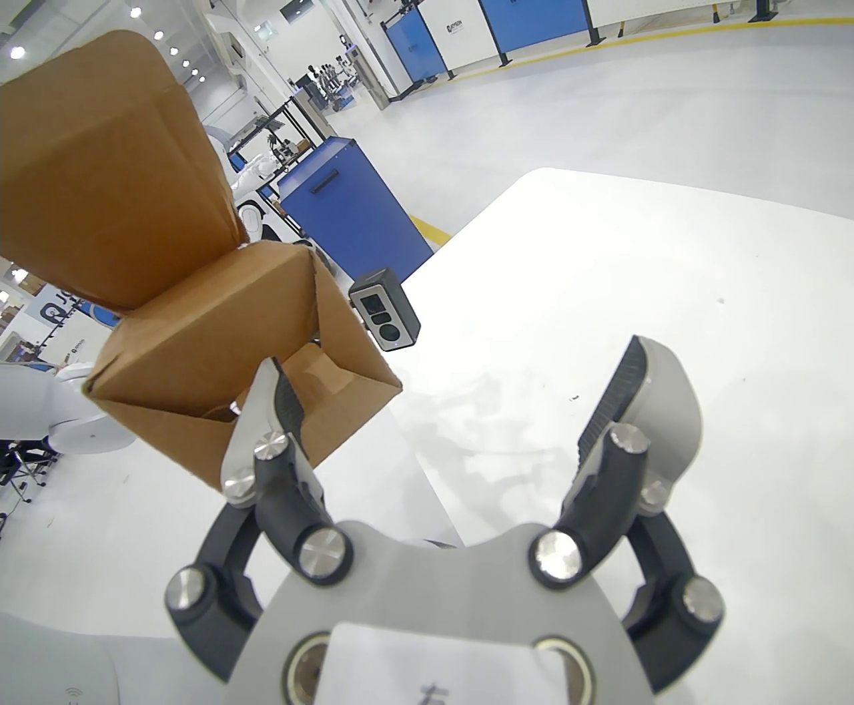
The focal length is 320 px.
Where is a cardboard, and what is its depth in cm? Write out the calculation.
Position in the image: (173, 366)
Endpoints: (145, 439), (350, 307)
Size in pixels = sqrt((350 - 145)^2 + (439 - 307)^2) = 244 px
True size ≈ 8.6 cm
Distance = focal length * true size / size in pixels = 320 * 8.6 / 244 = 11.3 cm
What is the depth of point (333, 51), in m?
5.059
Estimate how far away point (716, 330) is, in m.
0.361
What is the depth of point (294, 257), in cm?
11.5
